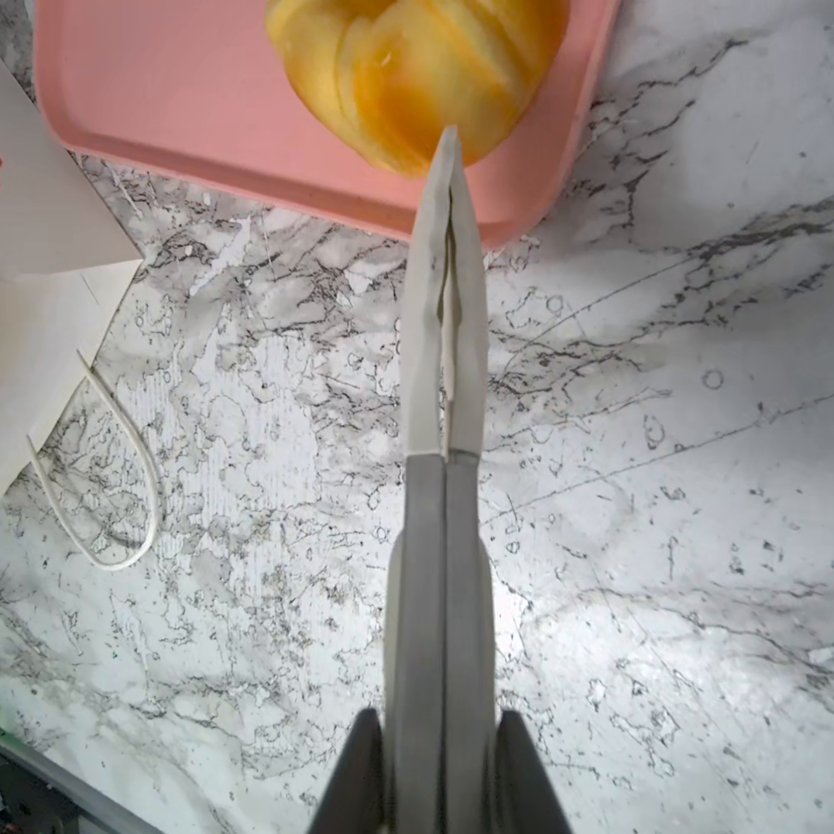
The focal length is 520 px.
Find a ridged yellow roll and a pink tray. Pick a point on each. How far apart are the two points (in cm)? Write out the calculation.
Ridged yellow roll: pixel (399, 69), depth ≈ 12.5 cm
Pink tray: pixel (162, 85), depth ≈ 23.0 cm
Offset across the image ≈ 13.1 cm
Depth offset = 23.0 - 12.5 = 10.5 cm
Straight-line distance = √(offset across the image² + depth offset²) = √(13.1² + 10.5²) = 16.8 cm
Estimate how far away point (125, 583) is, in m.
0.295
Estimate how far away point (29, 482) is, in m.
0.323
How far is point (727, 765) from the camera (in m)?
0.169
